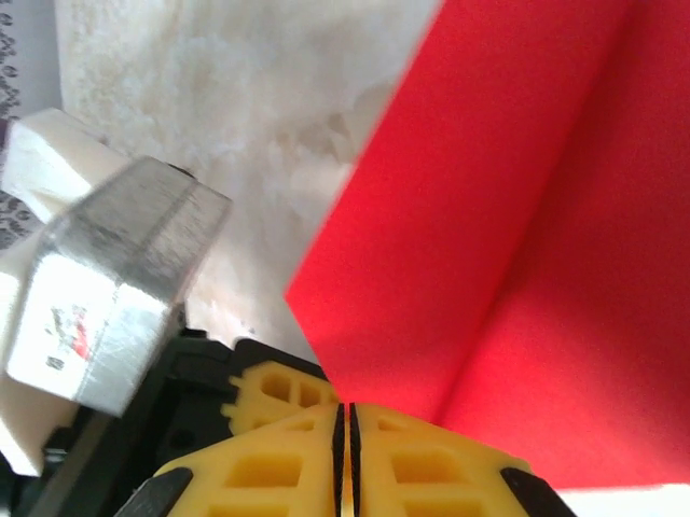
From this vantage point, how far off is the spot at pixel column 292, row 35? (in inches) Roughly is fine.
roughly 7 in
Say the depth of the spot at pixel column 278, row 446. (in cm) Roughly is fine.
roughly 7 cm
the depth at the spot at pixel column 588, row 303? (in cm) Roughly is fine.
roughly 10 cm
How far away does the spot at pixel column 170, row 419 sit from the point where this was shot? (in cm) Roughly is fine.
roughly 12 cm
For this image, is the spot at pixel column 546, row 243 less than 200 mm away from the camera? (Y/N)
Y
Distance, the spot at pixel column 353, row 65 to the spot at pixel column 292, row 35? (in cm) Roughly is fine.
roughly 4 cm
